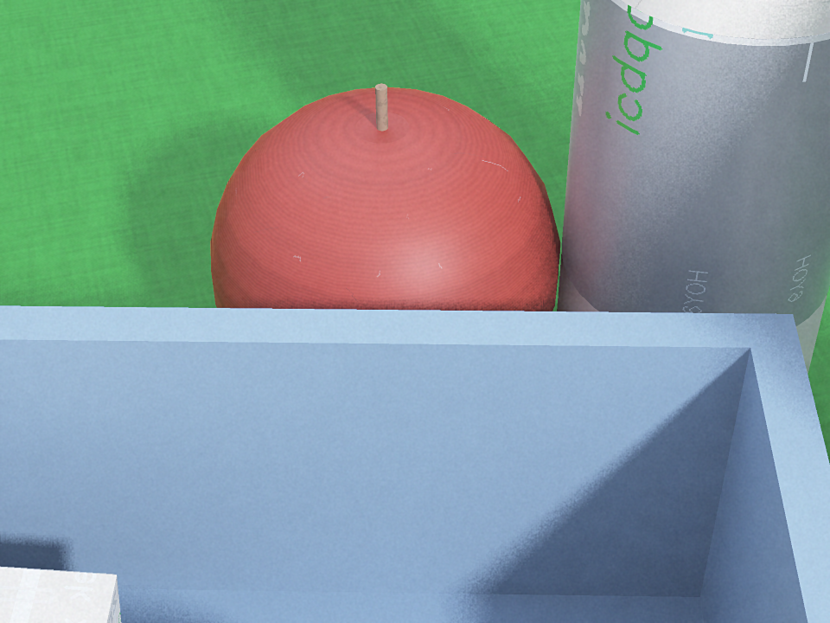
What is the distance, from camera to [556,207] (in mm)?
411

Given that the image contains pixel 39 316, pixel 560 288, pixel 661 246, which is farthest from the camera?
pixel 560 288

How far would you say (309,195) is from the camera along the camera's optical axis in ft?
1.002

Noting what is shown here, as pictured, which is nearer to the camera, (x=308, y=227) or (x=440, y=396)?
(x=440, y=396)

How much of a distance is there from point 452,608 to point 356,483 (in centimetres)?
4.0

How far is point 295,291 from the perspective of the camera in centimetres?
30.4

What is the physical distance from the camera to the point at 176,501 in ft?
0.958

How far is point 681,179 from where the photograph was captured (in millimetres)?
285

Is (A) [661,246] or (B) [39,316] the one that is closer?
(B) [39,316]

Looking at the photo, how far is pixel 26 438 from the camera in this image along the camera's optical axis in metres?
0.281

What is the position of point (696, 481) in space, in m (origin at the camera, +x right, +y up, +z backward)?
(0.054, -0.033, -0.285)

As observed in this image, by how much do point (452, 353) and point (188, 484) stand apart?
6.3 centimetres

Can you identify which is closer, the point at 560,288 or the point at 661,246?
the point at 661,246

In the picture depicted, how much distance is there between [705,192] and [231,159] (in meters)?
0.181

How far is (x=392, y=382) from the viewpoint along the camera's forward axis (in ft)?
0.880

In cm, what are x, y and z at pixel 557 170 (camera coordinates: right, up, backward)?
(4.1, 4.0, -42.4)

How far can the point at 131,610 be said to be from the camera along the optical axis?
1.009ft

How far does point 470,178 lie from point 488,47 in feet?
0.566

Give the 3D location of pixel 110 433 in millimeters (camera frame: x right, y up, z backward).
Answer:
(-57, -23, -279)

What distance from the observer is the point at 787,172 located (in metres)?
0.282

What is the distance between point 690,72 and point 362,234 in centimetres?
7.4

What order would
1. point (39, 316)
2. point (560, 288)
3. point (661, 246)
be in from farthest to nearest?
point (560, 288)
point (661, 246)
point (39, 316)

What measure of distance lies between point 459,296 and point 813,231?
0.072 m
